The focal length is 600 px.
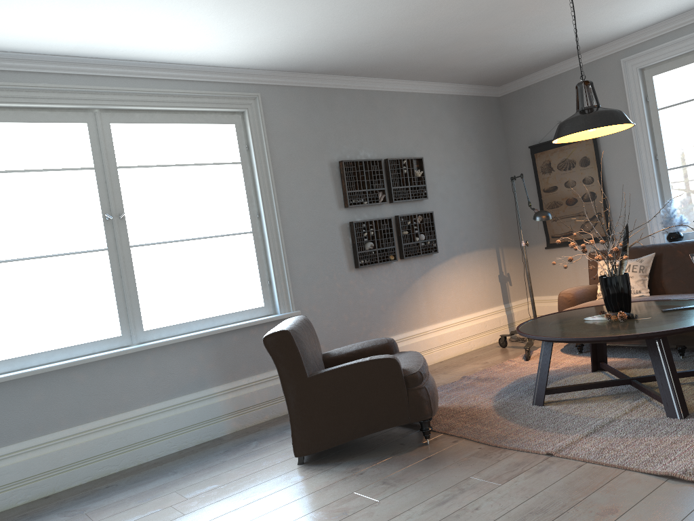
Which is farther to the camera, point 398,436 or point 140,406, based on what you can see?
point 140,406

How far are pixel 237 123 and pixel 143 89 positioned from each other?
0.79 m

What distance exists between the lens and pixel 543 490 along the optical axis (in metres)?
2.63

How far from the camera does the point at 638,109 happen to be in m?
5.61

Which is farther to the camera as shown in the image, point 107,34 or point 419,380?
point 107,34

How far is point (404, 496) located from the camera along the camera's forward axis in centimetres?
280

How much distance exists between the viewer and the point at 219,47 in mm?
4229

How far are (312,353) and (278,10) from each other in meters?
2.15

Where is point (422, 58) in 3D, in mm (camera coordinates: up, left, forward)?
(1723, -658, 5236)

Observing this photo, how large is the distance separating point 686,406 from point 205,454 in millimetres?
2912

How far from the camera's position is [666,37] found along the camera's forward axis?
5.36 meters

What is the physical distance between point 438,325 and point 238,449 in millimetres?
2541

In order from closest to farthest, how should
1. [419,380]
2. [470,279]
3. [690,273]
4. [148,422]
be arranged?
1. [419,380]
2. [148,422]
3. [690,273]
4. [470,279]

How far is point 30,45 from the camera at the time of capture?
369cm

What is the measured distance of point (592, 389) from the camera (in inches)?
150

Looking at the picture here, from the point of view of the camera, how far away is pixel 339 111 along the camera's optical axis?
17.7ft

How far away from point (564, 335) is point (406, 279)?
2300mm

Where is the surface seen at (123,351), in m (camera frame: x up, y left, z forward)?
(-0.63, 1.49, 3.99)

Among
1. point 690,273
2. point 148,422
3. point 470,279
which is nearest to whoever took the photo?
point 148,422

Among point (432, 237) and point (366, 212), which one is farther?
point (432, 237)

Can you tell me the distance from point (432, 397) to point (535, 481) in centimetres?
88

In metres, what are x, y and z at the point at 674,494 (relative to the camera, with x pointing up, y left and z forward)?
(-0.95, -1.31, 2.41)

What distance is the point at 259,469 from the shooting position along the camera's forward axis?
3.51 meters
